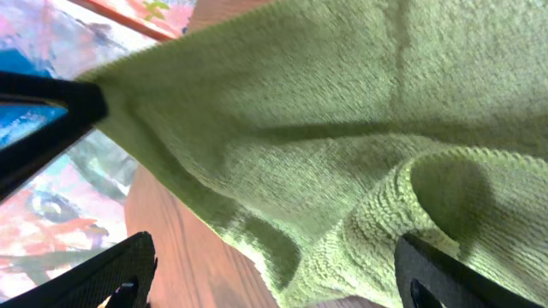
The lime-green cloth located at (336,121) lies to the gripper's right.
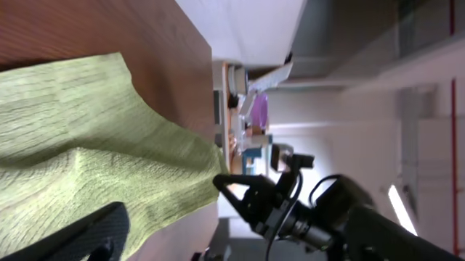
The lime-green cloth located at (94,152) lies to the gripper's left.
